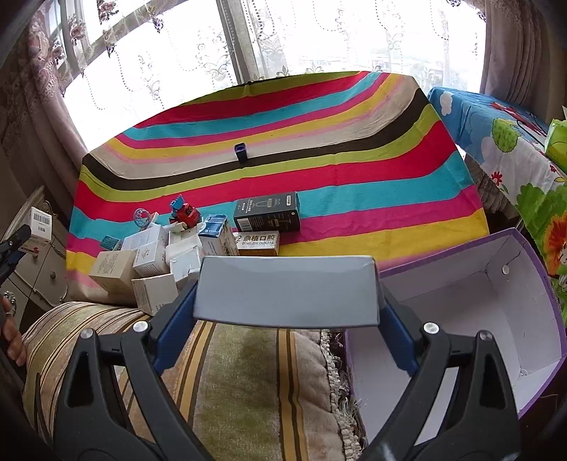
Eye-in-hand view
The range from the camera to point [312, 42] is 51.8 centimeters.
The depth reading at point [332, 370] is 14.2 centimeters.
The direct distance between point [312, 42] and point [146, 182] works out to 64.9 centimeters.
